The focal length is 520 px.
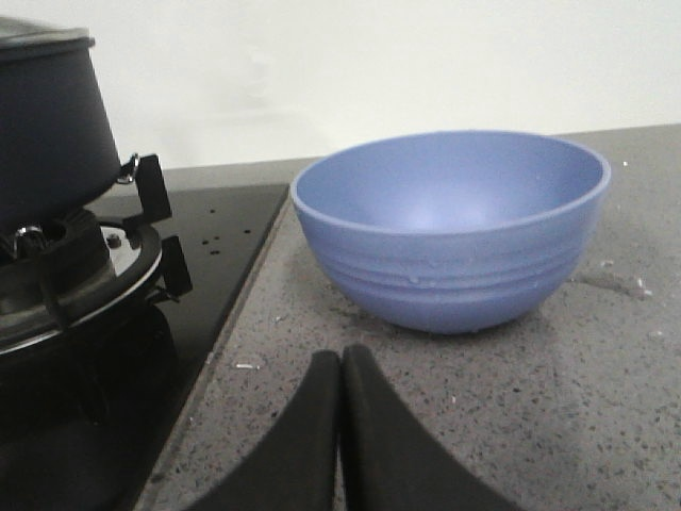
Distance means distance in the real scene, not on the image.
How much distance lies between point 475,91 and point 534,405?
426 millimetres

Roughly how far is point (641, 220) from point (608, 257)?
0.202ft

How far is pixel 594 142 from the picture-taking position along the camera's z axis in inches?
20.17

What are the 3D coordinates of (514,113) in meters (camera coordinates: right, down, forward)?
(0.186, -0.144, 0.575)

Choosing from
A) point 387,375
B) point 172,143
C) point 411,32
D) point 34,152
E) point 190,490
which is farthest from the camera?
point 172,143

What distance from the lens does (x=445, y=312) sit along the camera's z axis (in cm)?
21.7

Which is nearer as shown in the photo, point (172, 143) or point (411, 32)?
point (411, 32)

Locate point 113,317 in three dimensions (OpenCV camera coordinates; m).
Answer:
(-0.131, 0.041, 0.297)

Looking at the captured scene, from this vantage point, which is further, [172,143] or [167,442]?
[172,143]

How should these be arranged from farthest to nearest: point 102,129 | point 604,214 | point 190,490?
point 604,214 > point 102,129 > point 190,490

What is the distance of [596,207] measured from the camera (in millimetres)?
210

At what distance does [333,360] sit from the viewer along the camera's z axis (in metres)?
0.10

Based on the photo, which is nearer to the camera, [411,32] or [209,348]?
[209,348]

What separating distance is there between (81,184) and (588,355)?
0.27 metres

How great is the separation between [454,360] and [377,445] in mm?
173

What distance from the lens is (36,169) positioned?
0.874 feet

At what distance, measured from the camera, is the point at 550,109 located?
0.57 m

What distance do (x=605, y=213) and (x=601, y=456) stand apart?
22.4 cm

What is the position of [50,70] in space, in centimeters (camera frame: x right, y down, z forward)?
(-14.9, -8.8, 26.6)

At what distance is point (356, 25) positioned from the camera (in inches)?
20.91

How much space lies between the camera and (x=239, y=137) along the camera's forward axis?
0.58 metres

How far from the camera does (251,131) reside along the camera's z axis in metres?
0.57

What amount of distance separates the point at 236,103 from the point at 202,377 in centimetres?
38.1
